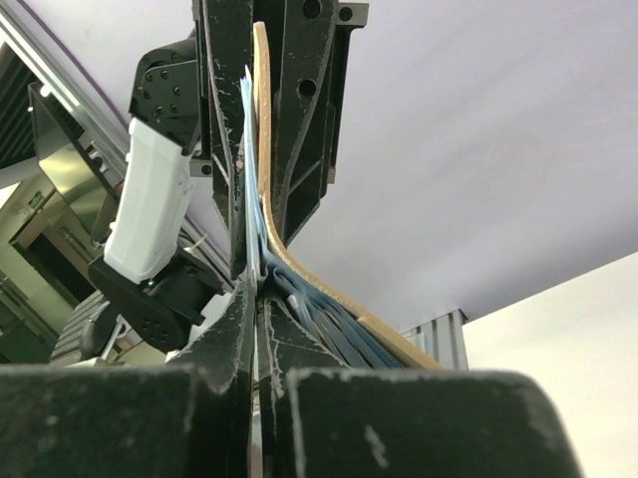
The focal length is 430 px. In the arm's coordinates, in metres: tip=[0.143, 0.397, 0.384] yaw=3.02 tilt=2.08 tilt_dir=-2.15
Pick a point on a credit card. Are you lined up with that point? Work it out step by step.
Credit card: at (251, 260)
Where the gripper would land if lowered straight down: (256, 288)
Offset right in the image ≈ 0.005 m
Offset up in the image ≈ 0.000 m
Image right, in the arm's axes = (cos(yaw), sin(yaw)) = (cos(3.02), sin(3.02)) = (-0.993, 0.121)
Image up, in the arm's axes = (-sin(yaw), cos(yaw)) = (-0.121, -0.993)
Move = offset right × image right + offset up × image up = 0.005 × (-0.993, 0.121) + 0.000 × (-0.121, -0.993) = (-0.005, 0.001) m
Target = tip + move = (0.143, 0.397) + (-0.005, 0.001) = (0.138, 0.398) m
Distance to move = √((-0.005)² + 0.001²) = 0.005 m
Lined up (within 0.02 m)? 0.005 < 0.02, so yes
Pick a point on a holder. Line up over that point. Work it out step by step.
Holder: at (261, 119)
Where the gripper would land if lowered straight down: (256, 288)
Offset right in the image ≈ 0.038 m
Offset up in the image ≈ 0.030 m
Image right, in the arm's axes = (cos(yaw), sin(yaw)) = (cos(3.02), sin(3.02)) = (-0.993, 0.121)
Image up, in the arm's axes = (-sin(yaw), cos(yaw)) = (-0.121, -0.993)
Move = offset right × image right + offset up × image up = 0.038 × (-0.993, 0.121) + 0.030 × (-0.121, -0.993) = (-0.041, -0.025) m
Target = tip + move = (0.143, 0.397) + (-0.041, -0.025) = (0.102, 0.372) m
Distance to move = √((-0.041)² + (-0.025)²) = 0.048 m
Lined up already (within 0.02 m)? 0.048 ≥ 0.02, so no
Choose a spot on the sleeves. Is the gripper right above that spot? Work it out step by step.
Sleeves: at (324, 315)
Where the gripper would land if lowered straight down: (256, 288)
Offset right in the image ≈ 0.017 m
Offset up in the image ≈ -0.030 m
Image right, in the arm's axes = (cos(yaw), sin(yaw)) = (cos(3.02), sin(3.02)) = (-0.993, 0.121)
Image up, in the arm's axes = (-sin(yaw), cos(yaw)) = (-0.121, -0.993)
Move = offset right × image right + offset up × image up = 0.017 × (-0.993, 0.121) + (-0.030) × (-0.121, -0.993) = (-0.013, 0.032) m
Target = tip + move = (0.143, 0.397) + (-0.013, 0.032) = (0.130, 0.429) m
Distance to move = √((-0.013)² + 0.032²) = 0.035 m
Lined up (within 0.02 m)? 0.035 ≥ 0.02, so no
